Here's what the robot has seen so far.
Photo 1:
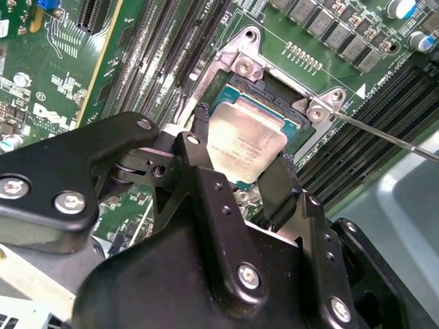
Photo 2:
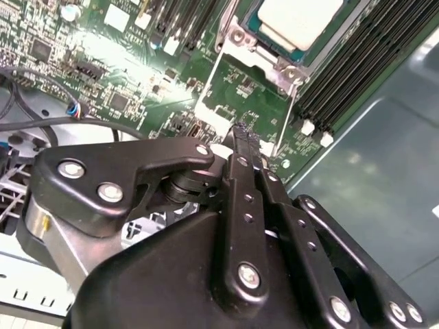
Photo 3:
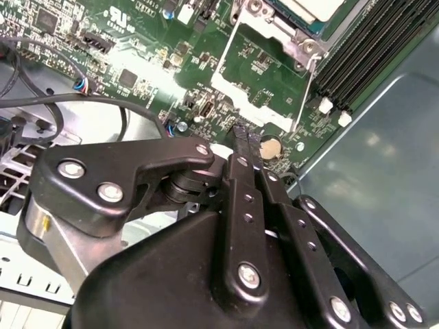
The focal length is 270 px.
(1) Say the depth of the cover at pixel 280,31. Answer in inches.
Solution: Roughly 6.9 inches
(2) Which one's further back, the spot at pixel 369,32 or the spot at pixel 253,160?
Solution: The spot at pixel 369,32
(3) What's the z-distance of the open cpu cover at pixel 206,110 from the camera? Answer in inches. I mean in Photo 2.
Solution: Roughly 8.3 inches
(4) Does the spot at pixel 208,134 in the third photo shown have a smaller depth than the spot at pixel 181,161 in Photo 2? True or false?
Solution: False
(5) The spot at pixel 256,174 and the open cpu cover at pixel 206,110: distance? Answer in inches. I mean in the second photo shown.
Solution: Roughly 3.8 inches
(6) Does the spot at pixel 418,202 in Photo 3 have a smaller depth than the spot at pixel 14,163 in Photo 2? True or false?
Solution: True
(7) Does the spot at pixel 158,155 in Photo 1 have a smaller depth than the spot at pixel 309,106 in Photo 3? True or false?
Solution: True
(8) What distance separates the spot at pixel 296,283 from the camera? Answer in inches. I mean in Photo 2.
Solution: Roughly 3.0 inches
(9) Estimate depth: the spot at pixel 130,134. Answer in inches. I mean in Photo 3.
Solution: Roughly 9.3 inches
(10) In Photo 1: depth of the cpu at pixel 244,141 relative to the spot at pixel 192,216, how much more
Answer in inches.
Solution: Roughly 2.6 inches
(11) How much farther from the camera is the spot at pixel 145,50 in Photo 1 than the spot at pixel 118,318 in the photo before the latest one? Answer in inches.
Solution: 3.4 inches
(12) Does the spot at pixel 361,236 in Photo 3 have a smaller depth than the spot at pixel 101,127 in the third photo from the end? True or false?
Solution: False
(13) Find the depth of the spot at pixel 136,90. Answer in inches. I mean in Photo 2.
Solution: Roughly 7.9 inches
